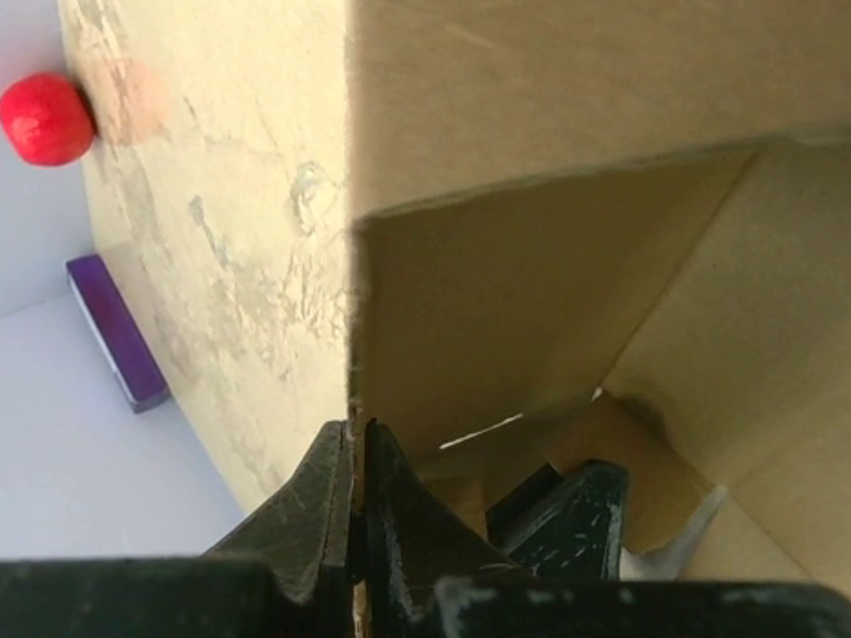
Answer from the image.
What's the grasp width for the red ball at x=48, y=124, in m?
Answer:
roughly 0.068 m
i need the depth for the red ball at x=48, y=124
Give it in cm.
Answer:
roughly 59.5 cm
